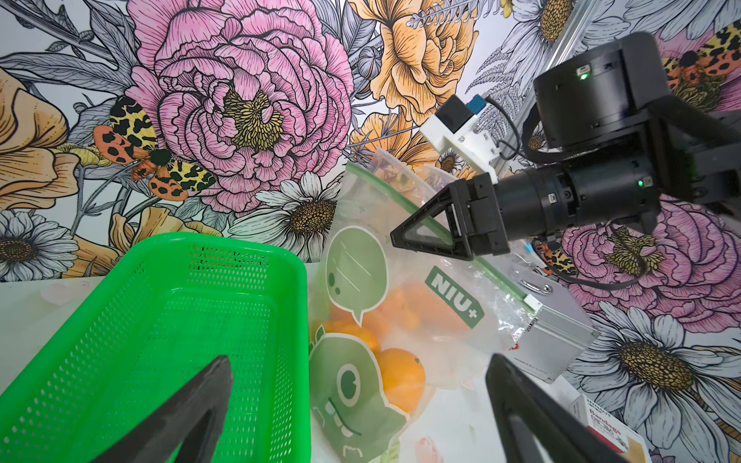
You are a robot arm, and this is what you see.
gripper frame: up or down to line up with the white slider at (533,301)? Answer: down
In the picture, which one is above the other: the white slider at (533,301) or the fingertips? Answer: The white slider at (533,301)
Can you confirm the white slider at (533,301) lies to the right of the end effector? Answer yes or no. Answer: Yes
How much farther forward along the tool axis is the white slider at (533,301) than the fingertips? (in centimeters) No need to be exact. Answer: 13
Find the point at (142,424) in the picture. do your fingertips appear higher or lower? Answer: Higher
